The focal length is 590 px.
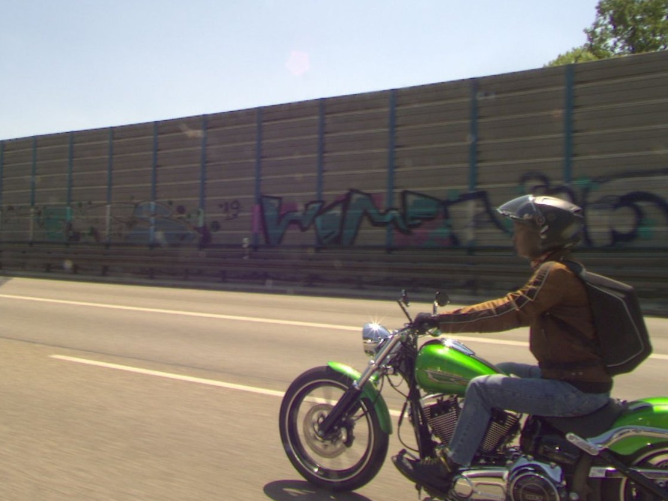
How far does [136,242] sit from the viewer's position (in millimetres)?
18807

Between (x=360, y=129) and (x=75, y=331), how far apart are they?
969 cm

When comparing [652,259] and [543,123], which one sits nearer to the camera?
[652,259]

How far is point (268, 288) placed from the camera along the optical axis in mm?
14716

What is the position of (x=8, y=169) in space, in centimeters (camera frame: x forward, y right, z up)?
(2178, -1290, 309)

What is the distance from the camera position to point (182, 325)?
9.19 metres

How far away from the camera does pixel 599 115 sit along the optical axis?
13.5 metres

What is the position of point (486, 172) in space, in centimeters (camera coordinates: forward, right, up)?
(1448, 352, 178)

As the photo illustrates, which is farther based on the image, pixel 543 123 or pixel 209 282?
pixel 209 282

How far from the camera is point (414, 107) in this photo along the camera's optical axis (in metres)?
15.2

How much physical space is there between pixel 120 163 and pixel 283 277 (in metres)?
7.33

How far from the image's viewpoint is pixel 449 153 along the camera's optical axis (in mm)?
14811

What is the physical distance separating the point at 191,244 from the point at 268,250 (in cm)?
269

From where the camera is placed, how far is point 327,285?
605 inches

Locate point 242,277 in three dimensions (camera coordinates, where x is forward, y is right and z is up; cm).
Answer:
(1691, -265, -76)

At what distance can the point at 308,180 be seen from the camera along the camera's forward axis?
646 inches

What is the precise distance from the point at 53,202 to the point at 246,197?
8.54 meters

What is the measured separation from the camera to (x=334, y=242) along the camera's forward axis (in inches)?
631

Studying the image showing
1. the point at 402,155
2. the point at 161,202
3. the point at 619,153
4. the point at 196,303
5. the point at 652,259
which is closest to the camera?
the point at 652,259

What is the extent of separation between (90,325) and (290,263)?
6.66 m

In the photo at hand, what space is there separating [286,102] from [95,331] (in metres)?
9.79

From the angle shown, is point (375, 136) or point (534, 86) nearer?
point (534, 86)

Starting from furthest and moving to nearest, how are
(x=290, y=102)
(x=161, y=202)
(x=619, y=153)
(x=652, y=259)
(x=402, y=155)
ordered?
(x=161, y=202) > (x=290, y=102) > (x=402, y=155) > (x=619, y=153) > (x=652, y=259)
